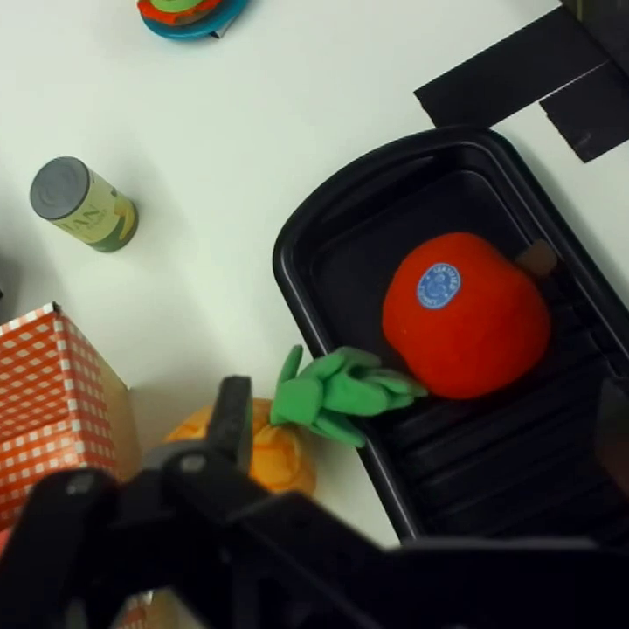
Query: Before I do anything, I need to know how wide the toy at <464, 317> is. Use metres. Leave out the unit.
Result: 0.079
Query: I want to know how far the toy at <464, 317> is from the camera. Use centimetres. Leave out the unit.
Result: 29.6
